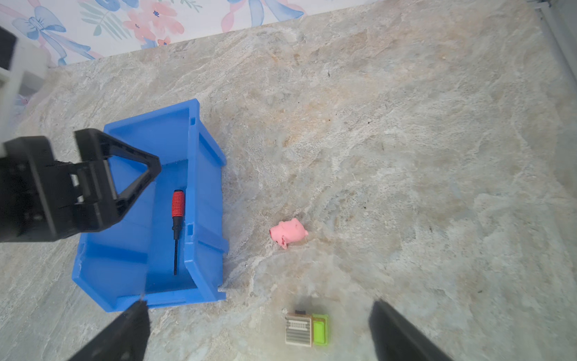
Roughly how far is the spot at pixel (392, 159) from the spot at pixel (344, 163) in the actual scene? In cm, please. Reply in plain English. 6.5 cm or so.
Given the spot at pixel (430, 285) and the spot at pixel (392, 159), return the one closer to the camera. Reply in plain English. It looks like the spot at pixel (430, 285) is nearer.
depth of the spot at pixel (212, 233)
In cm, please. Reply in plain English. Roughly 29.1 cm from the viewpoint.
